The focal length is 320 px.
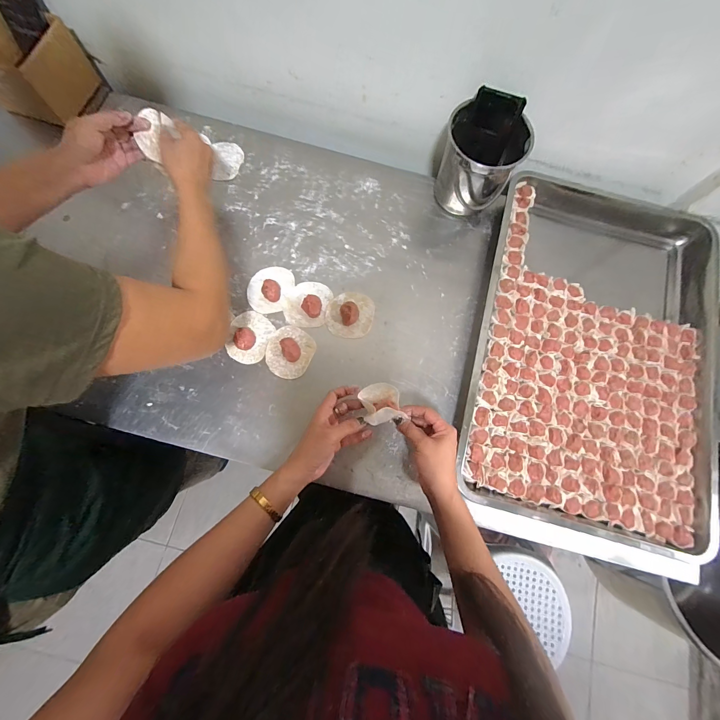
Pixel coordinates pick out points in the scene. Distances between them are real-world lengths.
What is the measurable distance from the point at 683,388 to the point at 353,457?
0.558 m

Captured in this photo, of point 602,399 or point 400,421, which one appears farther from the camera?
point 602,399

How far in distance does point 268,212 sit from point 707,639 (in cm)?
157.5

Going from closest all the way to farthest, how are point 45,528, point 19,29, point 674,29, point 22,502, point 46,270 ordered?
1. point 46,270
2. point 22,502
3. point 45,528
4. point 674,29
5. point 19,29

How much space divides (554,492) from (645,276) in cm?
49.4

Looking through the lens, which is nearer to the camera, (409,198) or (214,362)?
(214,362)

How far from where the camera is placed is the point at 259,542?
1.207 feet

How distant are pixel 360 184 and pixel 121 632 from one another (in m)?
0.701

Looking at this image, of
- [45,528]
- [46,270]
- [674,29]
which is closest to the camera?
[46,270]

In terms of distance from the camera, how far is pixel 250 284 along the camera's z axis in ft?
1.863

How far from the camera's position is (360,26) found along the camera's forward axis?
1.672 feet

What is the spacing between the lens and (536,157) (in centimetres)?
58.9

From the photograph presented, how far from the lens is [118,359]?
0.298 metres

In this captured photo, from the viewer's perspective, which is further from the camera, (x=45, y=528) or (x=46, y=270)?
(x=45, y=528)

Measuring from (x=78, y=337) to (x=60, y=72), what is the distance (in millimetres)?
691

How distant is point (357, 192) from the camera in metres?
0.619

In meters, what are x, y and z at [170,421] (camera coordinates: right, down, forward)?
(-0.297, 0.097, 0.506)

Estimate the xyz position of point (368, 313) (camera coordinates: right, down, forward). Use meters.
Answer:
(0.014, -0.082, 0.565)

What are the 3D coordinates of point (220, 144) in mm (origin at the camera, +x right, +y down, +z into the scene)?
(-269, -417, 622)

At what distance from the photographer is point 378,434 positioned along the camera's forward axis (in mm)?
519

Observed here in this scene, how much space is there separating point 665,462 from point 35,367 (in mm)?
786

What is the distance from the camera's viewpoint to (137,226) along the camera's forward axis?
0.606m

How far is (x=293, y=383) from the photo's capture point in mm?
530
